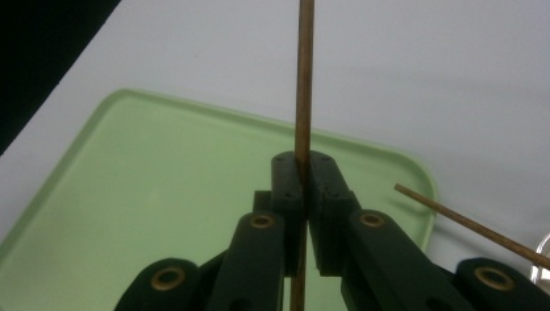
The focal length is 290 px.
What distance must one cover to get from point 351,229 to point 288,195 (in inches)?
0.76

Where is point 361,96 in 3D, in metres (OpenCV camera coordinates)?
(0.075, -0.051, 0.247)

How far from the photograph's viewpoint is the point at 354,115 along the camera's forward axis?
9.50 inches

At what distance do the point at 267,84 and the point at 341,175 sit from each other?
22.0cm

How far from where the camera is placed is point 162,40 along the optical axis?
39.8 cm

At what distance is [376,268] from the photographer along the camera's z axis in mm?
56

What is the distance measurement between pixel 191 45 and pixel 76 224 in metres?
0.246

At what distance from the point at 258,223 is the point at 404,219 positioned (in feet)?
0.500

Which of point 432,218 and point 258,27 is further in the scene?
point 258,27

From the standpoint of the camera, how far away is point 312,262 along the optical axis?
0.656ft

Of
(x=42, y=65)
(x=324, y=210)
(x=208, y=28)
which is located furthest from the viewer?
(x=42, y=65)

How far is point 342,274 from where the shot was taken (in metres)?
0.077

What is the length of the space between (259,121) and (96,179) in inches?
7.88

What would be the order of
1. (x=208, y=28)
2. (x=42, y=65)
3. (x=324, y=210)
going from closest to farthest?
(x=324, y=210) → (x=208, y=28) → (x=42, y=65)

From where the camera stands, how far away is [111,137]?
33.7 cm

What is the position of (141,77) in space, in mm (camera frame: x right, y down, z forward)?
(-176, -103, 375)

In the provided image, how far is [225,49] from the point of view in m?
0.339

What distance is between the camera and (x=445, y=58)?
0.236 m

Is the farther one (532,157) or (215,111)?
(215,111)

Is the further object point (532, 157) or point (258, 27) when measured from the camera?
point (258, 27)

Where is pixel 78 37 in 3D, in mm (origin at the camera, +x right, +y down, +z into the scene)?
(-346, -207, 498)

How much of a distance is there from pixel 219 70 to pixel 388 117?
0.639 feet

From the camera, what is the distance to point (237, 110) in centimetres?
28.9
